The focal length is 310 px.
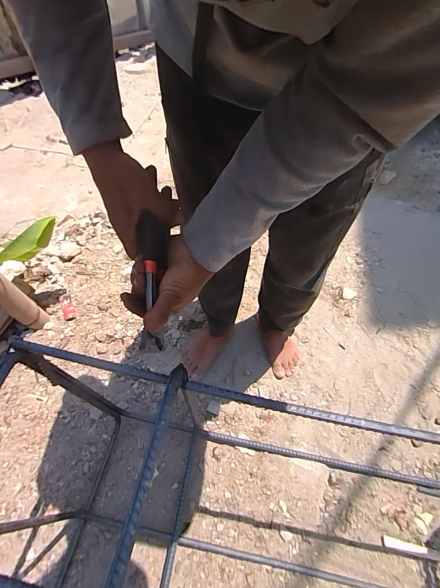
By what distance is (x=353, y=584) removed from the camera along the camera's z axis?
0.61 m

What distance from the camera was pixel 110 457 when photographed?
0.77m

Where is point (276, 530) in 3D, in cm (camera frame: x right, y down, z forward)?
(12.2, 51.2, 66.7)

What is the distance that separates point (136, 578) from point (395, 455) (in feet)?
2.08

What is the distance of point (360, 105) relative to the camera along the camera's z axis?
0.736 ft

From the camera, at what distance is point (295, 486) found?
2.316ft

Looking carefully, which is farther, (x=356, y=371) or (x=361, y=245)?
(x=361, y=245)

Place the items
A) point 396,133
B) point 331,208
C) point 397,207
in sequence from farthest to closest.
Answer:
point 397,207, point 331,208, point 396,133

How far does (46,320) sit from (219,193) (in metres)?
0.82

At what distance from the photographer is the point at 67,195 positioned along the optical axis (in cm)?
128.0

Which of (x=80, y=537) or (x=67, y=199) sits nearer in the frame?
(x=80, y=537)

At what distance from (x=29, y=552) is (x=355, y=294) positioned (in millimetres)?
1065

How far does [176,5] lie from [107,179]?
8.65 inches

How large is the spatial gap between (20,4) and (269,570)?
94.2cm

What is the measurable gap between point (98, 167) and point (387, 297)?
3.169 ft

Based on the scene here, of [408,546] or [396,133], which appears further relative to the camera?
[408,546]

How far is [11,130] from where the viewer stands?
1.46 meters

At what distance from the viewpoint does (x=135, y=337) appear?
0.94 meters

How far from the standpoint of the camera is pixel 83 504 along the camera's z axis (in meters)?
0.71

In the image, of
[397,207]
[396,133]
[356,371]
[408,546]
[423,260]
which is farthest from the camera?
[397,207]

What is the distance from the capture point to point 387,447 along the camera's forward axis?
29.50 inches

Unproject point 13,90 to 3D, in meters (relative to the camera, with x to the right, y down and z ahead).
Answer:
(-1.075, -1.060, 1.628)

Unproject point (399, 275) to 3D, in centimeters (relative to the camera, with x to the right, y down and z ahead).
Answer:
(61.0, -6.3, 104.3)
